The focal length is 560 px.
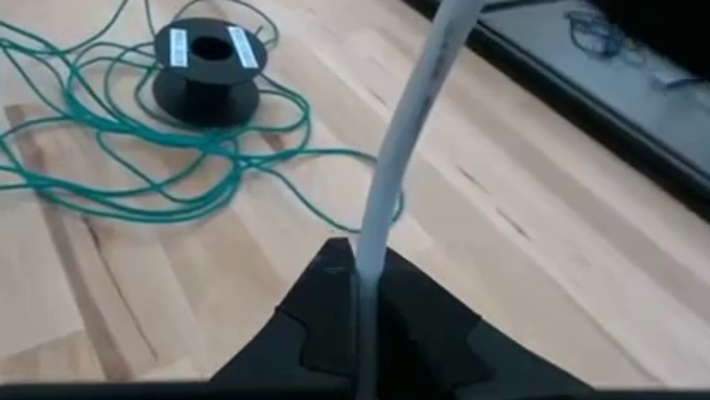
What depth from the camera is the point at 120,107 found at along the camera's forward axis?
330mm

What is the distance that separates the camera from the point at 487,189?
350 millimetres

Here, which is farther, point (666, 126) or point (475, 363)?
point (666, 126)

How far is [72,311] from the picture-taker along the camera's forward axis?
0.230 metres

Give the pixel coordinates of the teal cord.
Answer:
(52, 133)

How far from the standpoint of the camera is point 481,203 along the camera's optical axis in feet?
1.112

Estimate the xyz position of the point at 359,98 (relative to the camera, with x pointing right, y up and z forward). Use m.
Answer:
(0.002, 0.072, 0.392)

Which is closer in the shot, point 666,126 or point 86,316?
point 86,316

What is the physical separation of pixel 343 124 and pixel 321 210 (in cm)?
8.3

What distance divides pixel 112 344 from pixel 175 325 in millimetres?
27

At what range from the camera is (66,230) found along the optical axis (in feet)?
0.845

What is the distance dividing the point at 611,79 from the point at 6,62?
7.513 feet

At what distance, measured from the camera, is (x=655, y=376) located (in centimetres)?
27.7

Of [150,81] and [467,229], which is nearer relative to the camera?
[467,229]

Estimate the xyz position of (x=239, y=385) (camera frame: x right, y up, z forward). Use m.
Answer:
(-0.008, -0.012, 0.037)

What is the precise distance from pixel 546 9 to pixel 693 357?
2648 millimetres

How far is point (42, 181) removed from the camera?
27.5cm

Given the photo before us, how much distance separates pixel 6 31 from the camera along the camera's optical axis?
36.2 centimetres
